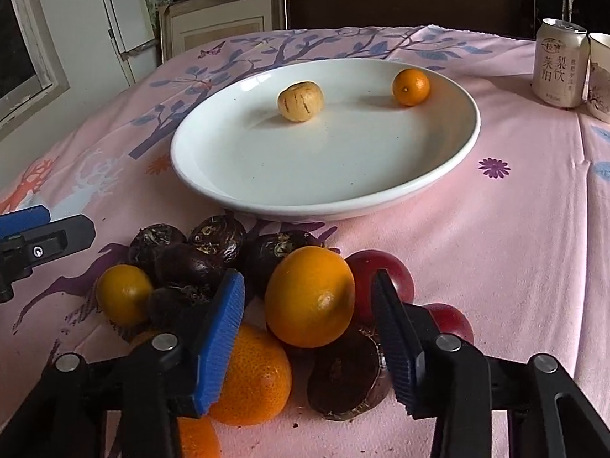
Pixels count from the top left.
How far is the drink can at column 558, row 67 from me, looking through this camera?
26.5 cm
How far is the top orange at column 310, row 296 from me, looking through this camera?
12.0 cm
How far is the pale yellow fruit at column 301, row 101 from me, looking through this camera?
29.7 cm
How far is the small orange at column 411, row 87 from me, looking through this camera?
29.6 cm
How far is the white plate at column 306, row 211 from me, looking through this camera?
17.9 cm
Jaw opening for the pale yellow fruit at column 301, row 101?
4.3 cm
